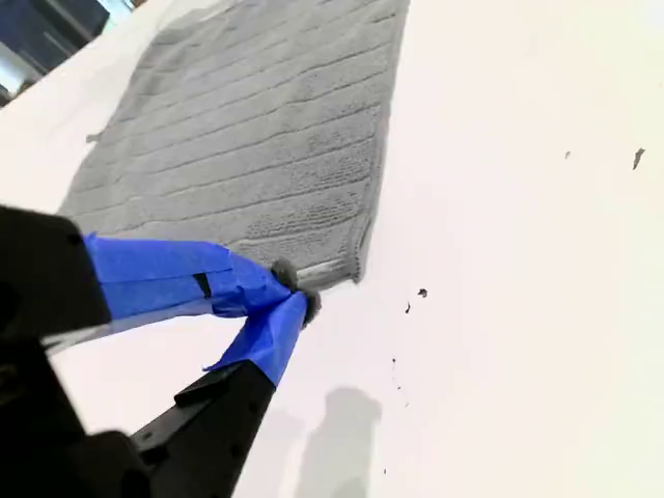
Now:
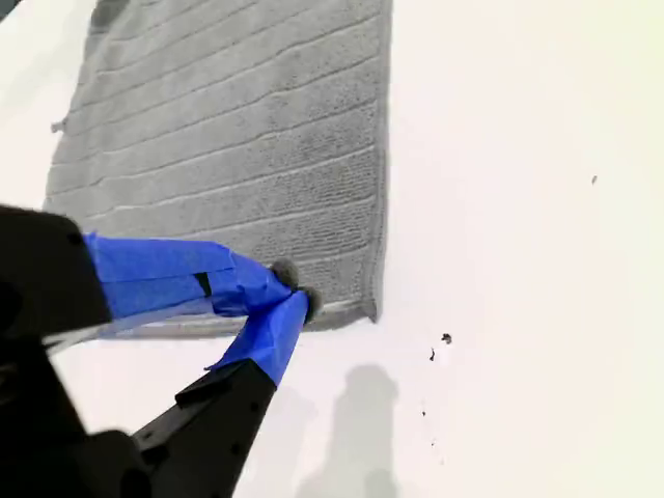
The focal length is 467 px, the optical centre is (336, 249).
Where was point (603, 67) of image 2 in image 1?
[582, 69]
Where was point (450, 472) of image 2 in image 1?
[414, 415]
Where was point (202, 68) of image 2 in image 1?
[231, 90]
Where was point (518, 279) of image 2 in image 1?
[495, 240]
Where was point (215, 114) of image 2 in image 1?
[235, 122]
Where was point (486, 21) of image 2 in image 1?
[482, 42]
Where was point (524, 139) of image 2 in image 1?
[509, 127]
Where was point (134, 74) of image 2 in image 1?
[169, 96]
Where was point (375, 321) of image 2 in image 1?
[357, 280]
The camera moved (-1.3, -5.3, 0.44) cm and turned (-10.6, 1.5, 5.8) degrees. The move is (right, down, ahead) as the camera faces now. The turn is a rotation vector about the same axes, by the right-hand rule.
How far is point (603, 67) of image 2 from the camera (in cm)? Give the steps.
Match in image 1: (582, 69)
Lens distortion: small
Without the rotation = (582, 69) rotated by (10.6, -1.5, -5.8) degrees = (565, -62)
Shift in y = -62 - 67 = -129 px
Pixels from centre = -62 - 249 = -311 px
Depth = (focal length × move down - pixels from centre × move ahead) / shift = (467 × (-5.3) - (-311) × 0.44) / (-129) = (-2475.1 - (-136.84)) / (-129) = -2338.26 / (-129) = 18.1 cm
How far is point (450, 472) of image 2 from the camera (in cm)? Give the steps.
Match in image 1: (414, 415)
Lens distortion: small
Without the rotation = (414, 415) rotated by (10.6, -1.5, -5.8) degrees = (410, 315)
Shift in y = 315 - 472 = -157 px
Pixels from centre = 315 - 249 = 66 px
Depth = (focal length × move down - pixels from centre × move ahead) / shift = (467 × (-5.3) - 66 × 0.44) / (-157) = (-2475.1 - 29.04) / (-157) = -2504.14 / (-157) = 15.9 cm
